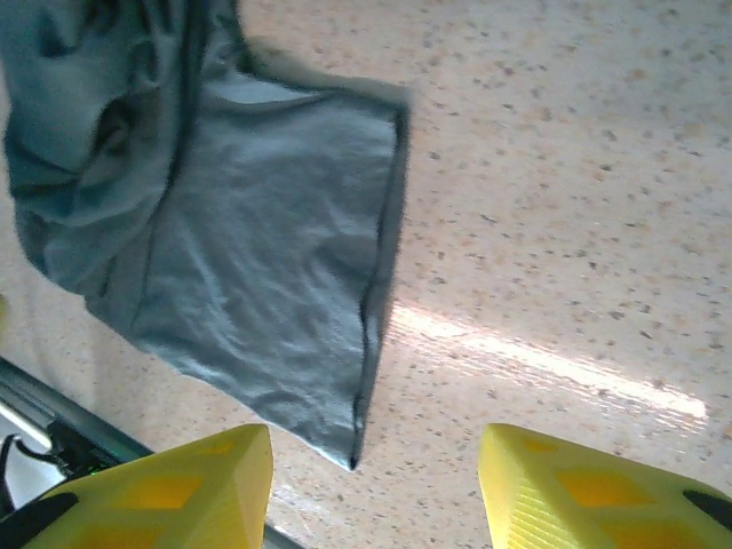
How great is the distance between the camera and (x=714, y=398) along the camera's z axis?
15.8 cm

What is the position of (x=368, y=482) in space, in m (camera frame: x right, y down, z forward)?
(0.001, 0.119, 0.262)

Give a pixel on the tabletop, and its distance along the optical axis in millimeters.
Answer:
(572, 172), 158 millimeters

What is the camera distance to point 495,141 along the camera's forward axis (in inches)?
6.62

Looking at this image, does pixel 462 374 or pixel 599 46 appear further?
pixel 462 374

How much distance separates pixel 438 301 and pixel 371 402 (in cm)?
7.5

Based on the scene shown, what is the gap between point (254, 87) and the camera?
214 mm

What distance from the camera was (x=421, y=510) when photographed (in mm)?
248

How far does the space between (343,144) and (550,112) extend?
0.087 metres

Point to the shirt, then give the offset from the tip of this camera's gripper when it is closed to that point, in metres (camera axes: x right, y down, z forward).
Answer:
(252, 263), offset (-0.067, -0.043, 0.160)

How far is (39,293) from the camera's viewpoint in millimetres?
406

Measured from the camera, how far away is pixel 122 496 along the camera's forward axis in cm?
6.5

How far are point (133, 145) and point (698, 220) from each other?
26.2cm

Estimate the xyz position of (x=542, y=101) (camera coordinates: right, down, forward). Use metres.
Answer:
(0.061, -0.062, 0.156)

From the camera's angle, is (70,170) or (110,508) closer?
(110,508)

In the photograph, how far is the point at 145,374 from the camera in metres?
0.354

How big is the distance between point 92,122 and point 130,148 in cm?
2.1

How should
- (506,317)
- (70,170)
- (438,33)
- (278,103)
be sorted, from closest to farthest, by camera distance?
(438,33), (506,317), (278,103), (70,170)

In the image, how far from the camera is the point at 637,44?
0.453 ft
